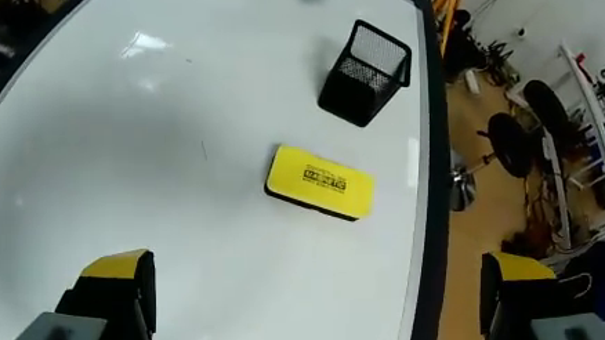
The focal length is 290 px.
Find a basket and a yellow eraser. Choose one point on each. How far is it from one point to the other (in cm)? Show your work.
Basket: pixel (370, 69), depth ≈ 29.5 cm
Yellow eraser: pixel (315, 183), depth ≈ 28.8 cm
Offset in the image plane ≈ 12.9 cm
Depth offset = 29.5 − 28.8 = 0.7 cm
Total distance = √(offset in the image plane² + depth offset²) = √(12.9² + 0.7²) = 12.9 cm
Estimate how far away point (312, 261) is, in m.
0.27
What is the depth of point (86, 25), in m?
0.30
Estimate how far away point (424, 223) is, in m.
0.34
